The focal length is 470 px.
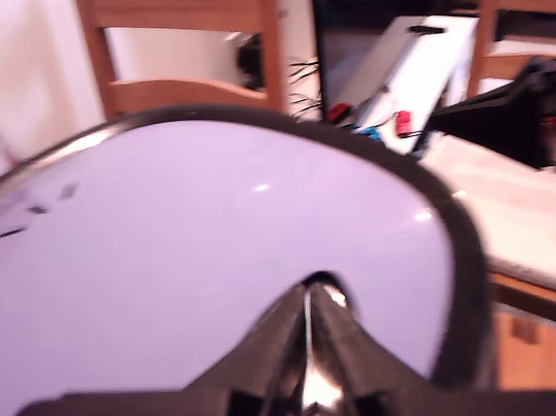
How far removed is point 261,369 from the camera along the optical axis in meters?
0.087

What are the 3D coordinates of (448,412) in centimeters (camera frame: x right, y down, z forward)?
(1.9, 2.3, 5.4)

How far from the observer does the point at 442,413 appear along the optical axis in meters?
0.054

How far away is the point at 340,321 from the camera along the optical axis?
0.348 feet

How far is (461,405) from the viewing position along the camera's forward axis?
55 millimetres

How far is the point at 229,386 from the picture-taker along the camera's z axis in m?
0.081

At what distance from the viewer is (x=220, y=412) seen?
2.19 inches

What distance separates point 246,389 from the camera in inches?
3.14

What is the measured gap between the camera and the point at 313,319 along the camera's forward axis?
0.114 metres
